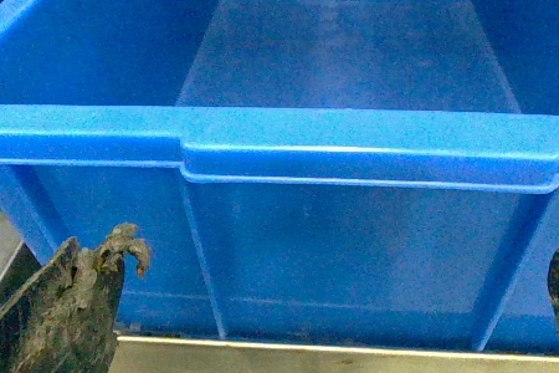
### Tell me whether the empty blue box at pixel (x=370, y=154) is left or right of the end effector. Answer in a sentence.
Compared with the jaws, the empty blue box at pixel (x=370, y=154) is off to the right.

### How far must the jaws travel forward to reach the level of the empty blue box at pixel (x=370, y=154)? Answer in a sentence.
Counting only the direction the gripper points, the empty blue box at pixel (x=370, y=154) is ahead of the jaw tips by 5.2 centimetres.

